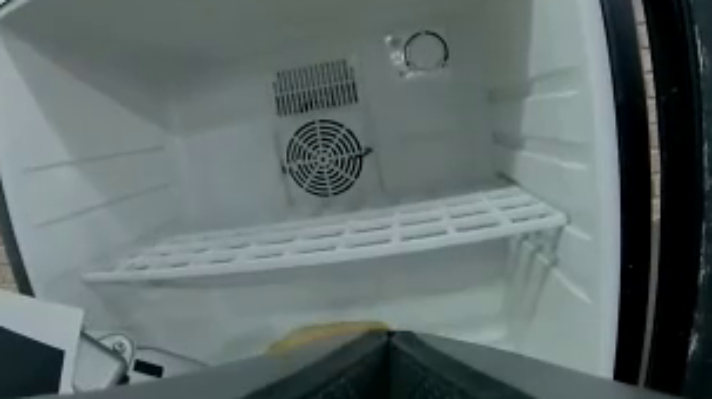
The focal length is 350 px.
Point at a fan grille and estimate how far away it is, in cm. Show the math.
Location: (325, 153)
Edge pixels: (297, 130), (352, 185)
Size in the image = √((352 - 297)² + (185 - 130)²) = 78 px
Physical size ≈ 8.3 cm
Distance = focal length × physical size / size in the image = 350 × 8.3 / 78 = 37.2 cm
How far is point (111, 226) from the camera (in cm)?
25.9
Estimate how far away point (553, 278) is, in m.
0.238
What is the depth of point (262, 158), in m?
0.375
